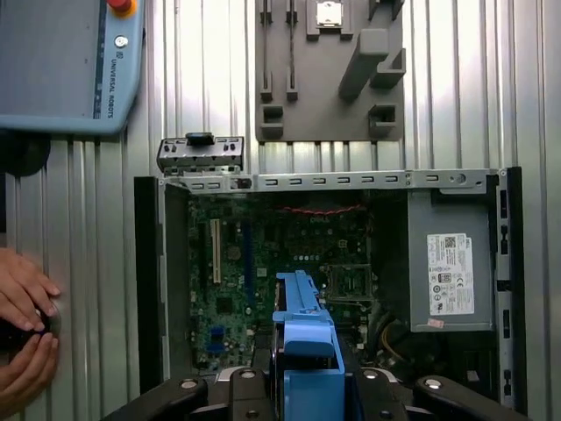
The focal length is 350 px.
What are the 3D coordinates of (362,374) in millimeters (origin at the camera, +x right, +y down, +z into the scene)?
(26, 51, 111)

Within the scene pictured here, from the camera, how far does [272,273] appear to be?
0.472 meters

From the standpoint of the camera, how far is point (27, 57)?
46.7 centimetres

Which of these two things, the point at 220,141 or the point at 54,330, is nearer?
the point at 220,141

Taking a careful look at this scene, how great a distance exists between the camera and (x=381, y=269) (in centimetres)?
42.9

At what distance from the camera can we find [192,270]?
0.473 m

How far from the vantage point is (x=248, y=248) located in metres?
0.470

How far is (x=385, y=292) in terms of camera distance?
41.3 centimetres

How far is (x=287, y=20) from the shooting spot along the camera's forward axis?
0.476 meters

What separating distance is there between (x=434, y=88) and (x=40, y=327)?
24.94 inches

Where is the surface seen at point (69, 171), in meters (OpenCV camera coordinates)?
(-0.304, -0.063, 0.495)

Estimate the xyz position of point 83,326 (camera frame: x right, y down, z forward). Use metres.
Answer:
(-0.284, 0.161, 0.496)

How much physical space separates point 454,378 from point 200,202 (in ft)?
1.345

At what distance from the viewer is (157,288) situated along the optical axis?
32.1cm

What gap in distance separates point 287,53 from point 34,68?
1.137 feet

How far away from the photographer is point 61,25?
46.6cm

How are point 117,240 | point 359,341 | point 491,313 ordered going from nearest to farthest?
point 491,313 → point 359,341 → point 117,240

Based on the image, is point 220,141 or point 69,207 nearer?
point 220,141

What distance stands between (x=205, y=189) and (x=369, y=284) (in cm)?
25.5

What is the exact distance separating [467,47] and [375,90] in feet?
0.483

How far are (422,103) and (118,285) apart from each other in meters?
0.503

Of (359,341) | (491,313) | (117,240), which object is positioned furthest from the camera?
(117,240)

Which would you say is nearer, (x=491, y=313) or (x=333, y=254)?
(x=491, y=313)
